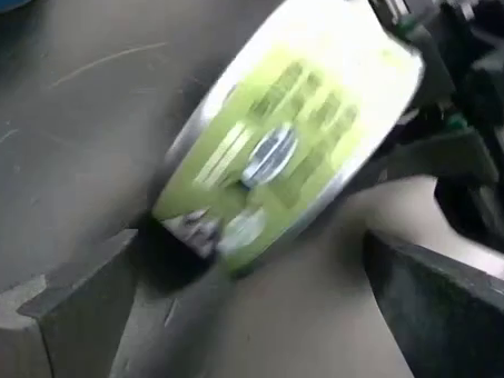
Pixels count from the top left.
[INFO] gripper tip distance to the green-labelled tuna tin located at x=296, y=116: 40 millimetres
